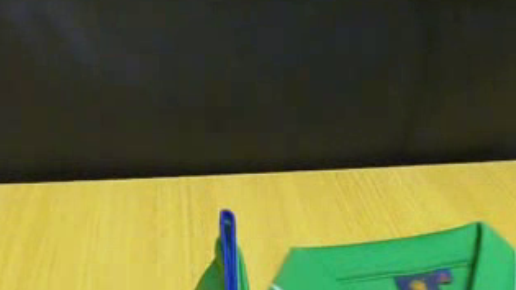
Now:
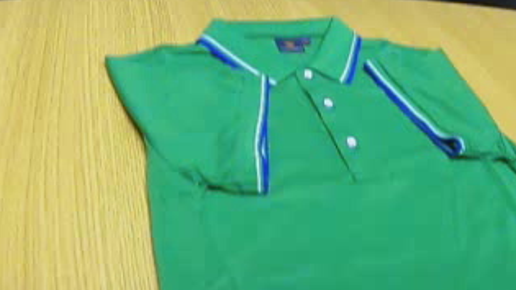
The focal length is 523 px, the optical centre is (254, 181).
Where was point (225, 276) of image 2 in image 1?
out of view
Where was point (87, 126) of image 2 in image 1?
out of view
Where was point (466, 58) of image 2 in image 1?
out of view
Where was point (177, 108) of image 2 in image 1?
out of view
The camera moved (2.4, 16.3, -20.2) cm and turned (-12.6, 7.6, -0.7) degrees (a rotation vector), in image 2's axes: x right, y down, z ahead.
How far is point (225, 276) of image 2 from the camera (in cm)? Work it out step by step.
Match in image 1: out of view, so can't triangulate
Estimated depth ≈ 30.2 cm
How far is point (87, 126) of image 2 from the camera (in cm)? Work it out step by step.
Match in image 1: out of view, so can't triangulate
Estimated depth ≈ 38.9 cm
